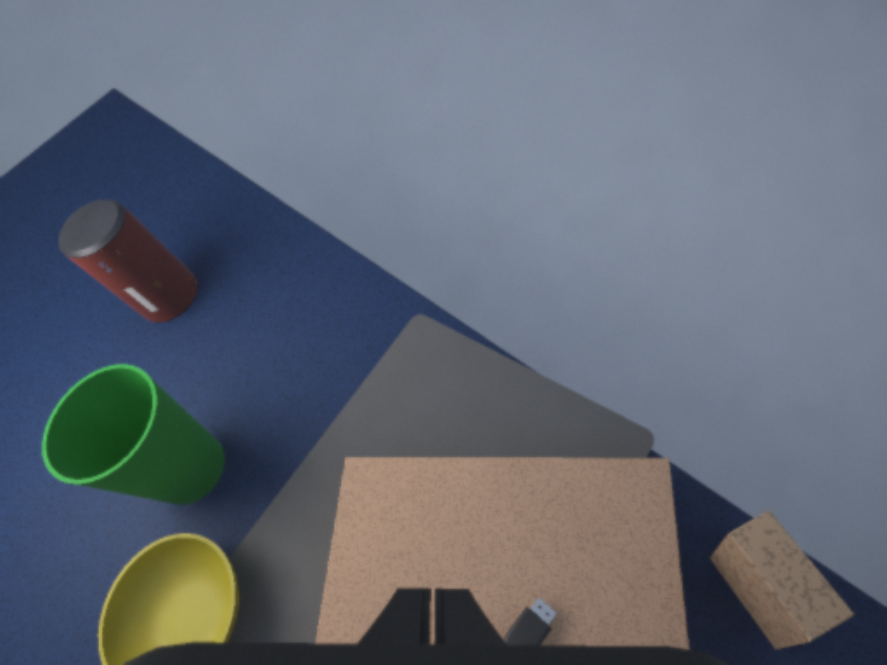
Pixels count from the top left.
Lateral shift needed to align the end effector with the box at (511, 544), in cm?

right 5.1 cm

Which side of the fingers is the cup on, and how far over, in cm?

left 26.3 cm

How far to go forward till I'm level with the cup, in cm?

35.6 cm

In which lateral direction, left or right, does the box at (778, 582) sit relative to the gripper?

right

Left or right of the claw is the bowl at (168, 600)?

left

